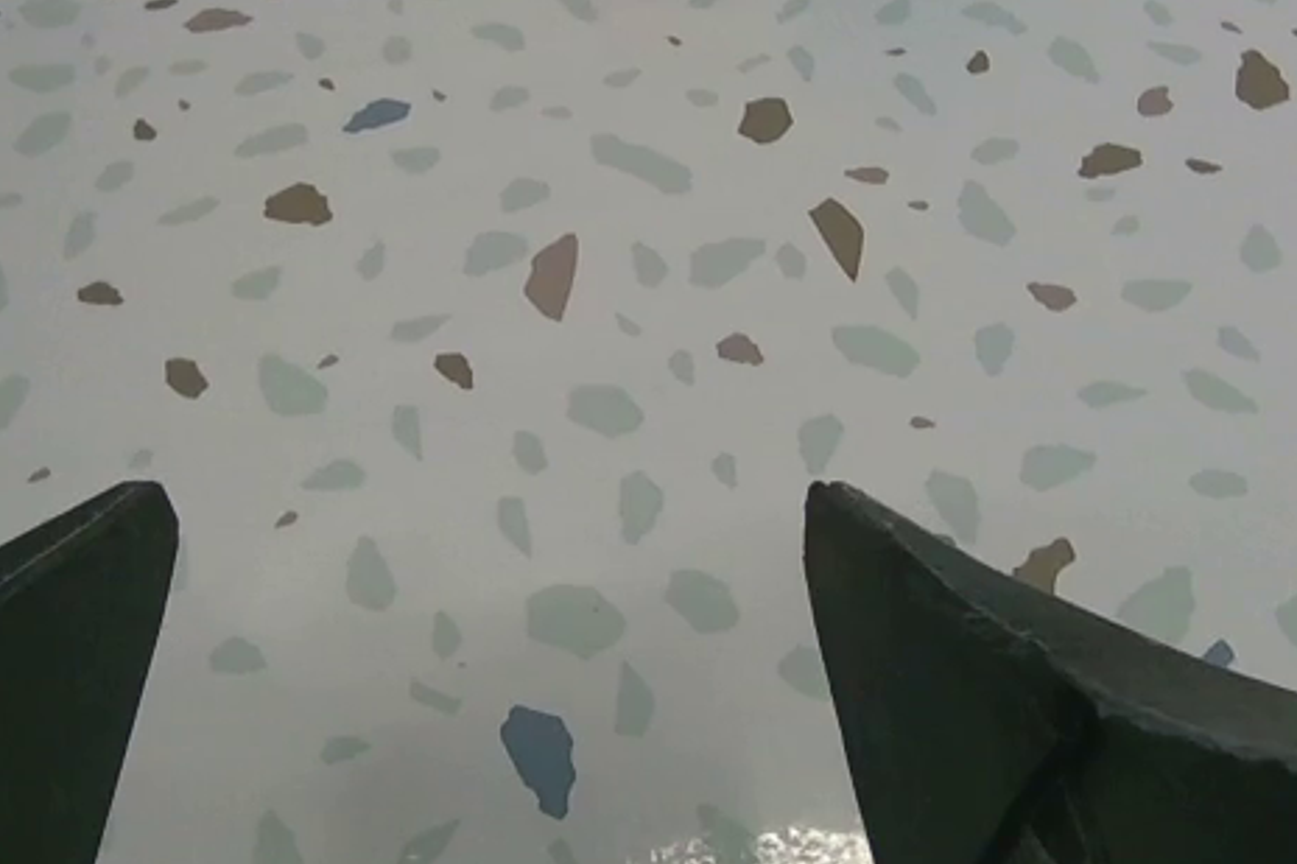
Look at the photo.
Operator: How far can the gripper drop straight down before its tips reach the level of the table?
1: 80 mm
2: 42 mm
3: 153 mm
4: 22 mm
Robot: 1
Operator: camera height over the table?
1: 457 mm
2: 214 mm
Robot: 2
